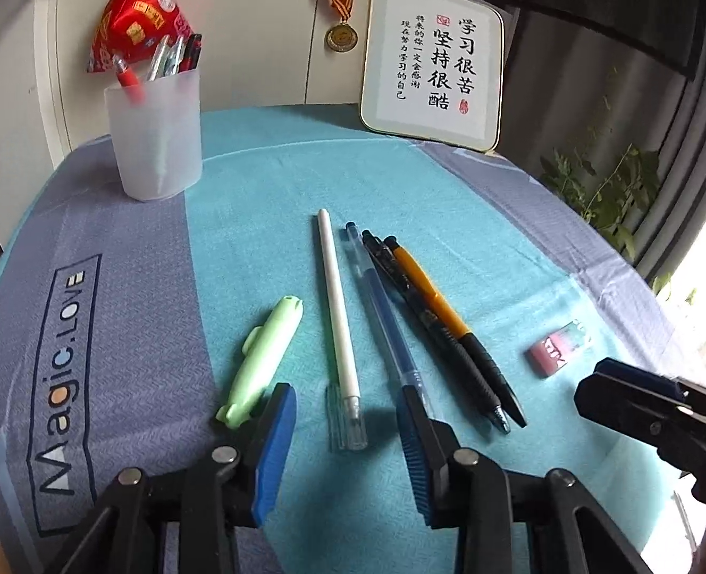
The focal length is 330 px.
| distance from the orange-and-black pen near 449,316 to the blue gel pen near 384,305 | 3 centimeters |
| distance from the medal near 341,36 to the framed calligraphy plaque near 433,63 | 31 centimeters |
| distance from the green highlighter near 261,361 to the frosted pen cup near 155,132 | 18 centimeters |
